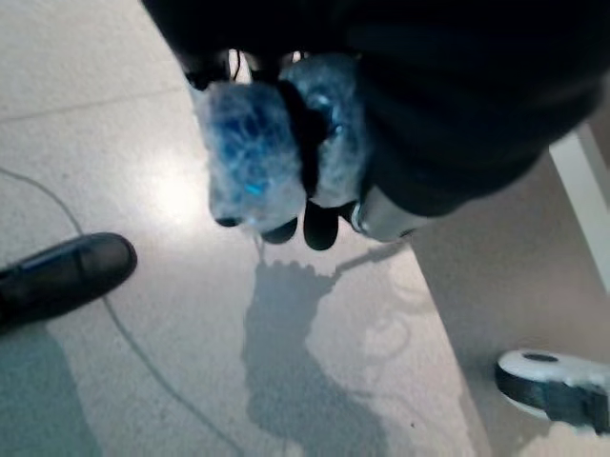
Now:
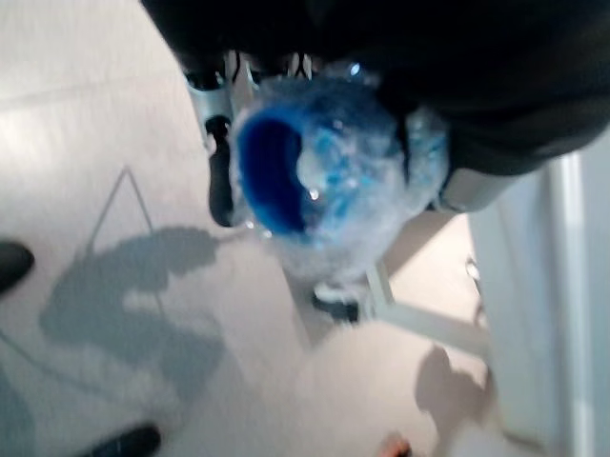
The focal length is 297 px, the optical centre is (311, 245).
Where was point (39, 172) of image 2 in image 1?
[150, 156]
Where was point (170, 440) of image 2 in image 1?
out of view
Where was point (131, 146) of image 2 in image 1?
hidden
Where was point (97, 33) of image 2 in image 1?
hidden
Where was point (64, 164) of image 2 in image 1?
[176, 148]
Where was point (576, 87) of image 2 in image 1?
on the gripper
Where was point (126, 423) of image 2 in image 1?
out of view
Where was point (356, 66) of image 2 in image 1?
on the gripper
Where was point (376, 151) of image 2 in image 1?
moved
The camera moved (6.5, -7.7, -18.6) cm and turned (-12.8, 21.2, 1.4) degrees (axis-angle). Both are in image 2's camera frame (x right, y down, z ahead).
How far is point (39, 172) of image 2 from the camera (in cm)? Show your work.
Same point in image 1: (150, 156)
Lens distortion: small
Corrected for the turn = (150, 156) rotated by (12.8, -21.2, -1.4) degrees = (-83, 30)
Shift in y = 30 - 172 = -142 px
Pixels from centre = 30 - 245 = -215 px
Depth = (focal length * move down - pixels from centre * move ahead) / shift = (297 * (-7.7) - (-215) * (-18.6)) / (-142) = (-2286.9 - 3999) / (-142) = -6285.9 / (-142) = 44.3 cm
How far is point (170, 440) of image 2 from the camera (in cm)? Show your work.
Same point in image 1: out of view, so can't triangulate
Depth: about 54.2 cm
